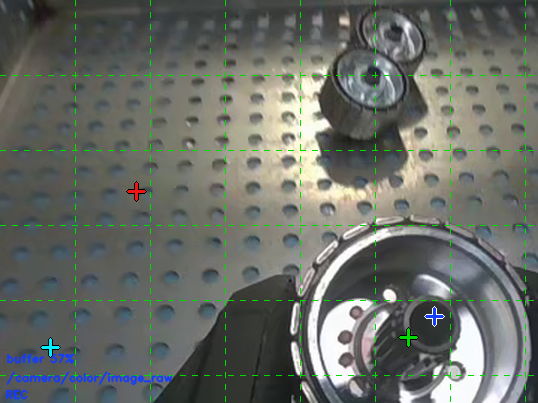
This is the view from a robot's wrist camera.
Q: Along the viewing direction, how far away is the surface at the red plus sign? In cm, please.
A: ~23.8 centimetres
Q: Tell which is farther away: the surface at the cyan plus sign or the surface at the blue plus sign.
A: The surface at the cyan plus sign
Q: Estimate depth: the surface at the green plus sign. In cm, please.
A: ~8.0 centimetres
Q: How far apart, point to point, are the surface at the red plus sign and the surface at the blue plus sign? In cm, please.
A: ~17.5 centimetres
